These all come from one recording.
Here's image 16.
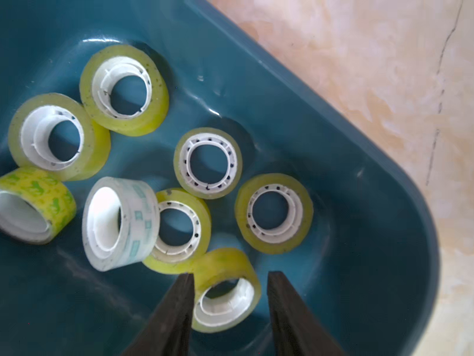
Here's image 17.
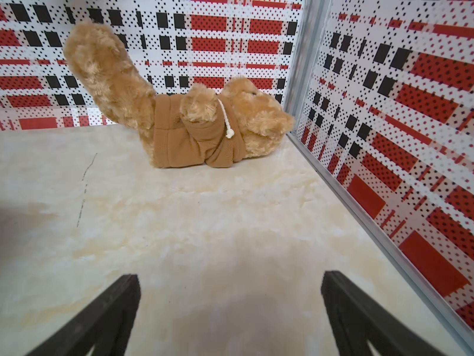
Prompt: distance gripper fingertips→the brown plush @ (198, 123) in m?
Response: 0.185

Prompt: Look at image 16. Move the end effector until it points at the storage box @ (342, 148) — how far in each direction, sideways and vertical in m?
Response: right 0.054, then up 0.057

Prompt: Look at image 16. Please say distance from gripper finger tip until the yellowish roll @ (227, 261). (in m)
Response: 0.020

